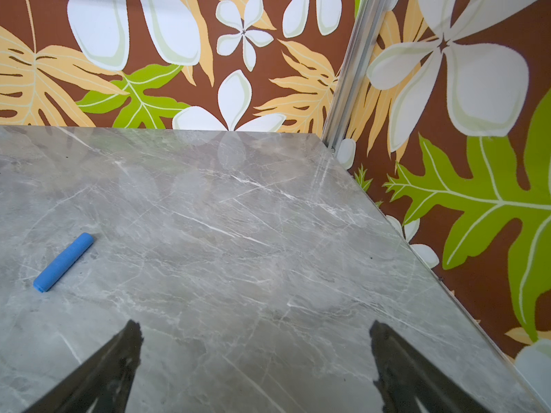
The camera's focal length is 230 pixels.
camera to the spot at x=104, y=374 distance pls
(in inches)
2.6 in
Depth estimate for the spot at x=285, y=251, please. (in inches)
10.2 in
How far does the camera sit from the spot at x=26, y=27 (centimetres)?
29.6 cm
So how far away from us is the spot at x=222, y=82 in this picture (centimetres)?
41.4 cm
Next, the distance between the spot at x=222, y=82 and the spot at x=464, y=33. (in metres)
0.337 m
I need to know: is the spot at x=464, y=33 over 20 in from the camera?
no
